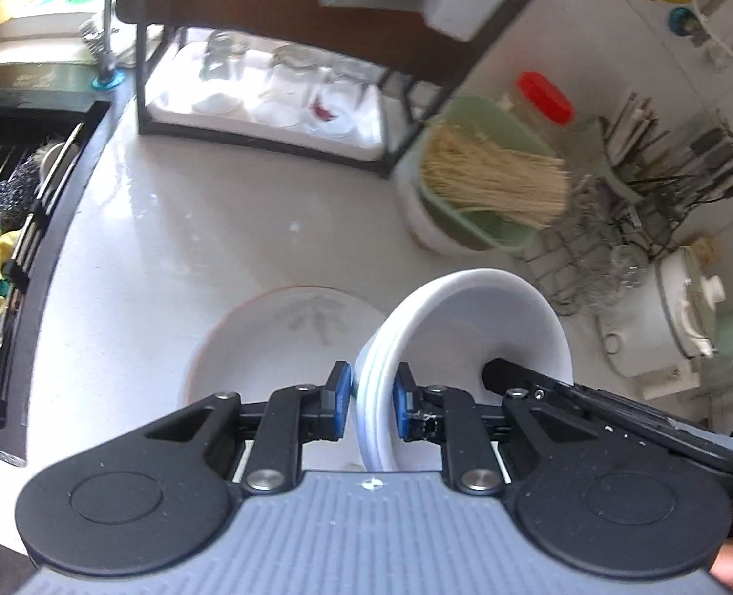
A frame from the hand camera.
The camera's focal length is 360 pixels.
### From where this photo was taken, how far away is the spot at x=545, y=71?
41.3 centimetres.

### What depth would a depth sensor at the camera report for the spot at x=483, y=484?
5.8 centimetres.

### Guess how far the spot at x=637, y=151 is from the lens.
44.2 centimetres.

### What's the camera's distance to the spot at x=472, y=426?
8.2 centimetres.

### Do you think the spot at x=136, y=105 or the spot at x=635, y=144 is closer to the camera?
The spot at x=136, y=105.

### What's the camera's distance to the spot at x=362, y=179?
41.1 centimetres.

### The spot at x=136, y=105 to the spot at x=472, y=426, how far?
38.2 centimetres.

